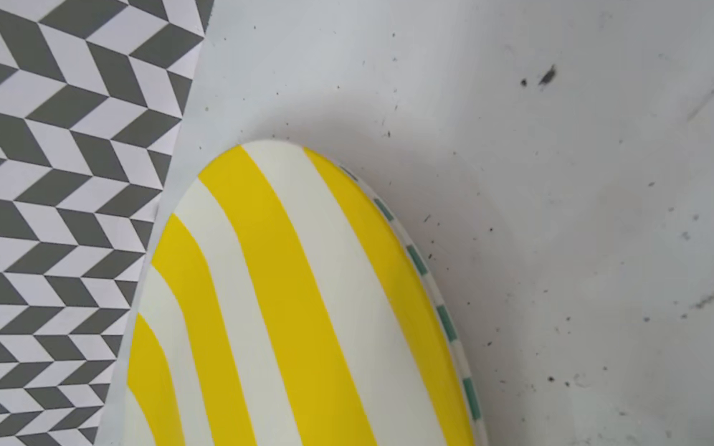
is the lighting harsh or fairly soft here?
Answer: the lighting is fairly soft, with only a faint, blurry shadow on the pale surface.
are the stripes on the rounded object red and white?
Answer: no, the stripes are yellow and white.
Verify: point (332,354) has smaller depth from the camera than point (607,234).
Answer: no
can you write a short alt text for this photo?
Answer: a rounded object with bold stripes rests on a speckled pale surface beside a grey and white geometric pattern.
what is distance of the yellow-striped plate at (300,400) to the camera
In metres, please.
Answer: ~0.151 metres
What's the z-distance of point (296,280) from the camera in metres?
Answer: ~0.157 metres
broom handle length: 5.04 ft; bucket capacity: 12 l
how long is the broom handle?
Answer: the broom handle is 5.04 ft long.
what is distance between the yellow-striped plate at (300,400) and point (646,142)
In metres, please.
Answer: ~0.117 metres
